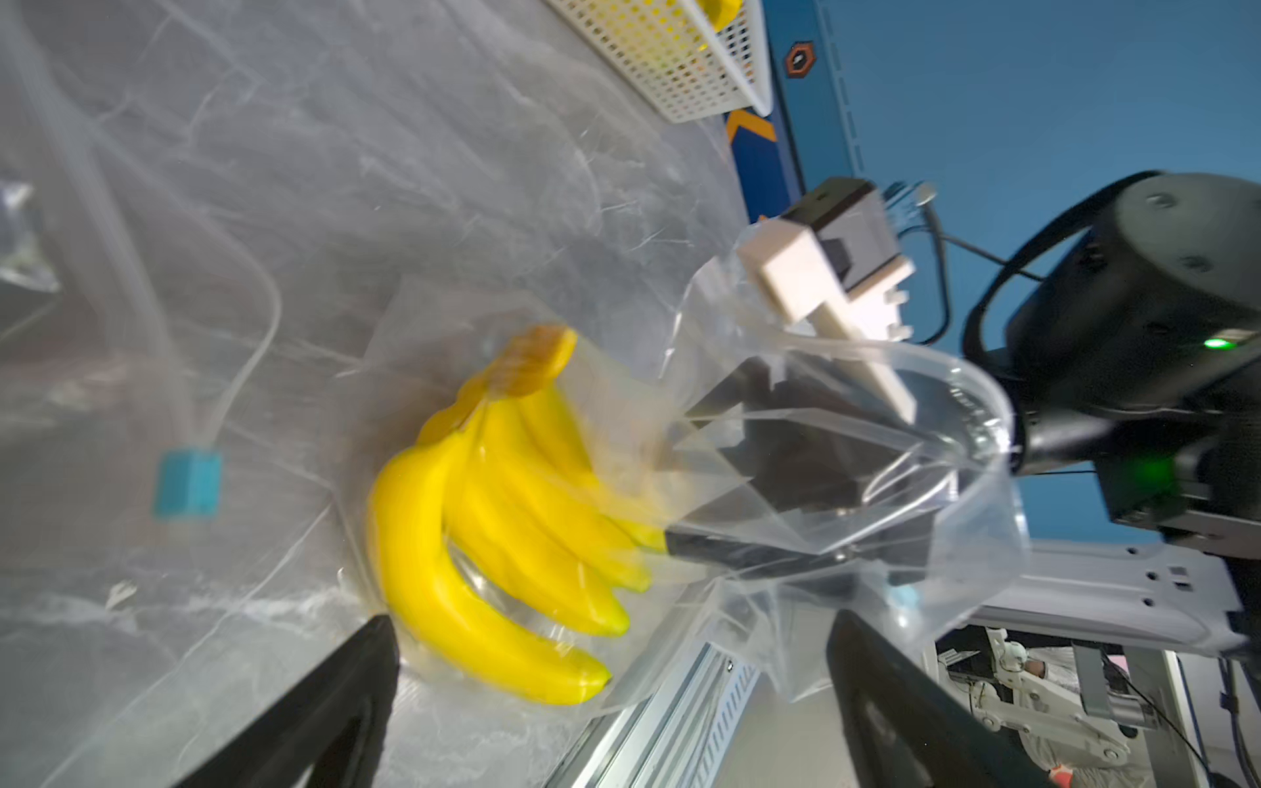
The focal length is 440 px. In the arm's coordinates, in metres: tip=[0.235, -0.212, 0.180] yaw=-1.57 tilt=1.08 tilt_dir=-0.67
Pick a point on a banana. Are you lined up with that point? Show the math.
Banana: at (519, 556)
Going straight down, the gripper lands at: (336, 582)
Offset right in the image: about 0.070 m
Offset up in the image: about 0.009 m
Image right, in the arm's axes = (cos(yaw), sin(yaw)) = (cos(-1.57), sin(-1.57)) = (0.001, -1.000)
Image up, in the arm's axes = (-sin(yaw), cos(yaw)) = (1.000, 0.001)
Move = offset right * image right + offset up * image up = 0.070 * (0.001, -1.000) + 0.009 * (1.000, 0.001) = (0.009, -0.070) m
Goal = tip + move = (0.235, -0.212) + (0.009, -0.070) = (0.244, -0.282) m
Length of the move = sqrt(0.009^2 + (-0.070)^2) = 0.071 m
Lined up (within 0.02 m)? 0.071 >= 0.02, so no
